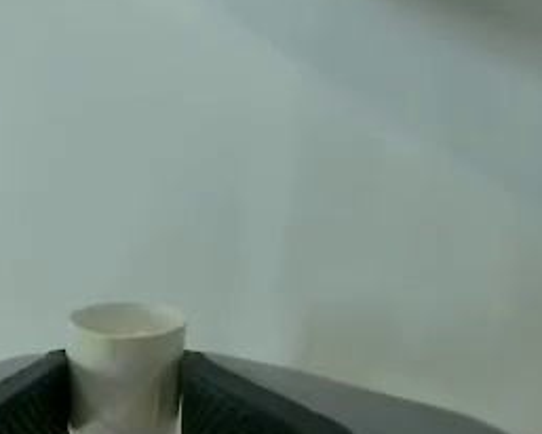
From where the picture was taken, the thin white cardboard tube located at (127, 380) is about 9 cm away.
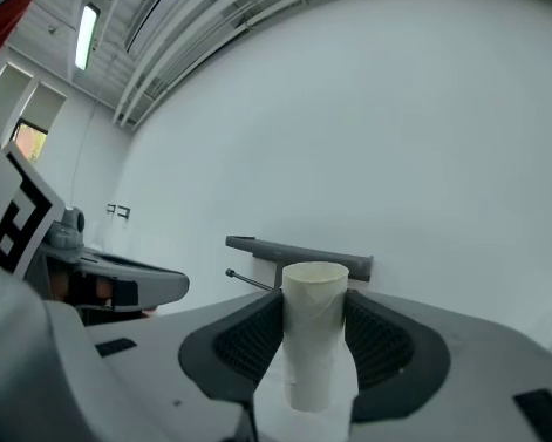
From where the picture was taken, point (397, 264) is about 27 cm away.
